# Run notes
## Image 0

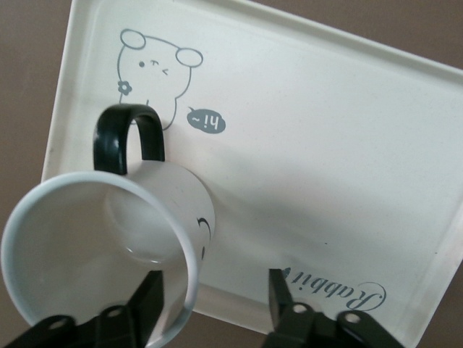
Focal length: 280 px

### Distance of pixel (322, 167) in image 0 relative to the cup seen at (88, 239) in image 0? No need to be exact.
7 inches.

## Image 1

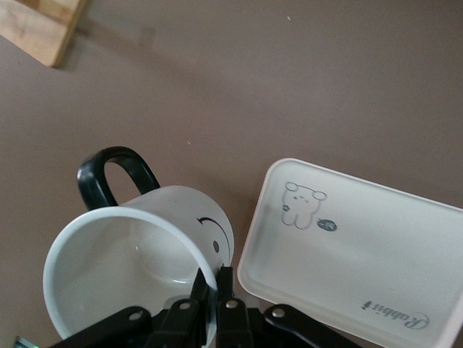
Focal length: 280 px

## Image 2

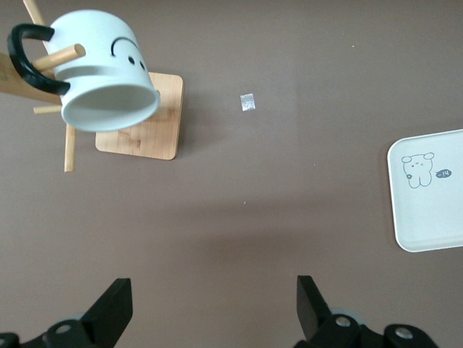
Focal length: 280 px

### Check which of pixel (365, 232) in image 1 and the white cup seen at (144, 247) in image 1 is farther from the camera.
Pixel (365, 232) in image 1.

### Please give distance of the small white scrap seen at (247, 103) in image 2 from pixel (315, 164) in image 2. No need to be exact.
7 inches.

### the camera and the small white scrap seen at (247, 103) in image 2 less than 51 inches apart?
Yes.

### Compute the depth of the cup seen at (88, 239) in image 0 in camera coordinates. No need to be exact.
7 inches.

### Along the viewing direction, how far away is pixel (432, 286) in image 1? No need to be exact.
15 inches.

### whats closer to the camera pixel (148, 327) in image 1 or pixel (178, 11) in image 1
Pixel (148, 327) in image 1.

